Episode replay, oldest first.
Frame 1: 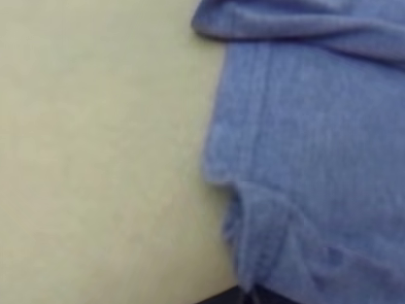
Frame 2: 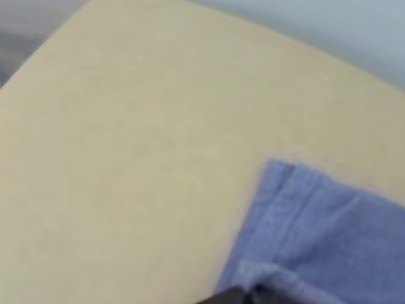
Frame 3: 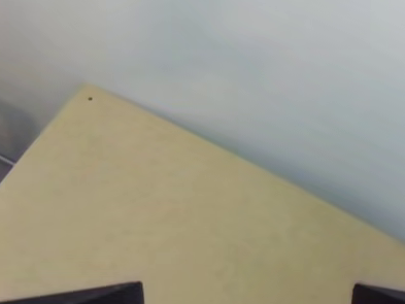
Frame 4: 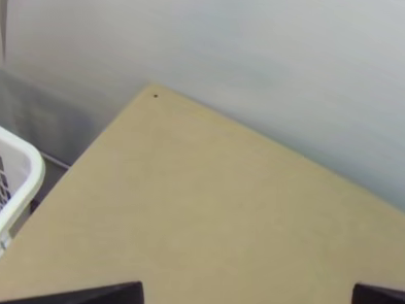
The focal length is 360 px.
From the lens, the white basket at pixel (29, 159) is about 45.0 cm away.
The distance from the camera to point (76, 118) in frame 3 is 51.8 cm.
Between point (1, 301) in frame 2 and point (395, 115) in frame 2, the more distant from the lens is point (395, 115) in frame 2.
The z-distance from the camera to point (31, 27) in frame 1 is 17.2 cm.
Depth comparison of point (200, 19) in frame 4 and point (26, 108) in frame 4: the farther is point (26, 108) in frame 4.
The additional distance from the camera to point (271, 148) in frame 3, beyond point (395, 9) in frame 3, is 20.5 cm.
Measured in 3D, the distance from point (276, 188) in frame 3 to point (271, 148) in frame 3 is 6.2 cm.
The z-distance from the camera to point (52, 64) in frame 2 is 33.3 cm.
